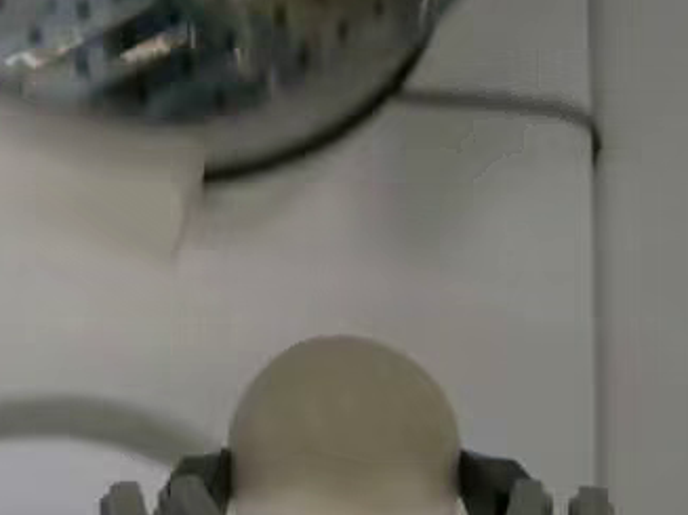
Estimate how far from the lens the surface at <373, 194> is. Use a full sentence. Along the camera's viewing axis, the surface at <373, 194> is 487 millimetres out.
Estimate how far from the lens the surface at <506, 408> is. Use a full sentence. Along the camera's viewing axis, the surface at <506, 408> is 476 millimetres out.
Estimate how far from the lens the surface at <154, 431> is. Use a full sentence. Along the camera's viewing axis, the surface at <154, 431> is 416 millimetres out.
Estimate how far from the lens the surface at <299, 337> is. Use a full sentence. Along the camera's viewing axis, the surface at <299, 337> is 451 millimetres out.
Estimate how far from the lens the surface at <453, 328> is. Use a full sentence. Along the camera's viewing axis, the surface at <453, 328> is 480 millimetres out.
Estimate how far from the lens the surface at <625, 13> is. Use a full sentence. Along the camera's viewing axis, the surface at <625, 13> is 543 millimetres out.
